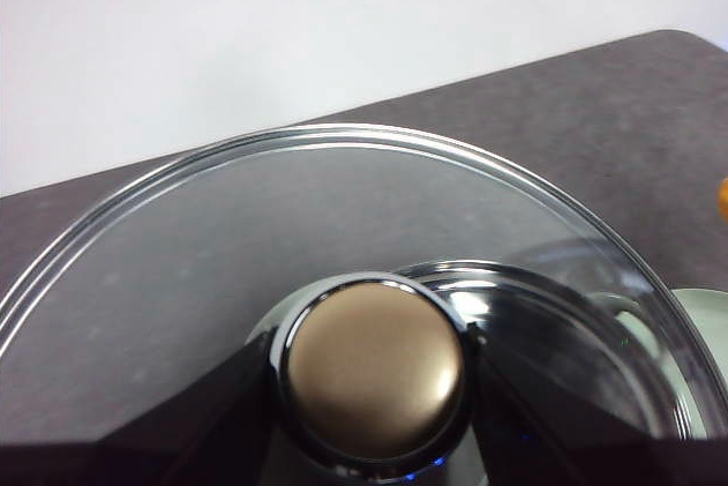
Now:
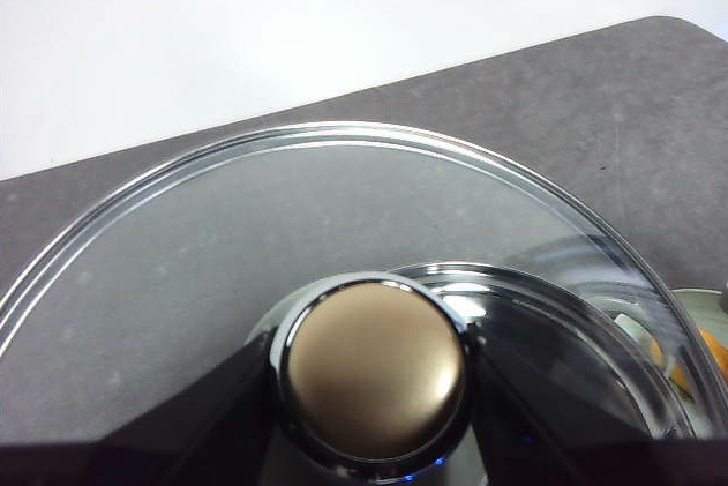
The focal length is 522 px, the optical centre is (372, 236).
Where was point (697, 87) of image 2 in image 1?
[702, 97]
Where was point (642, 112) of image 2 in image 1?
[647, 122]
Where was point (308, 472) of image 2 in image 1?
moved
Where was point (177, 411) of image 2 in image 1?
on the gripper
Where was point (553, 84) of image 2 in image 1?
[560, 96]
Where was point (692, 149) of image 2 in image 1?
[697, 157]
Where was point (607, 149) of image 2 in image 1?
[613, 157]
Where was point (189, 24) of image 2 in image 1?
[213, 40]
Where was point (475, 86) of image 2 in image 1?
[485, 97]
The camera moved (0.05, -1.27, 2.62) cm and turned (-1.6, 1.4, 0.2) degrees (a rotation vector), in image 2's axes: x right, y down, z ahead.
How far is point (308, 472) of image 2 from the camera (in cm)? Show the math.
In image 1: it moved, so can't triangulate
Estimated depth ≈ 11.2 cm
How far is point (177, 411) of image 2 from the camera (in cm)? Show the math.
In image 1: it moves with the camera, so can't triangulate
Estimated depth ≈ 8.8 cm
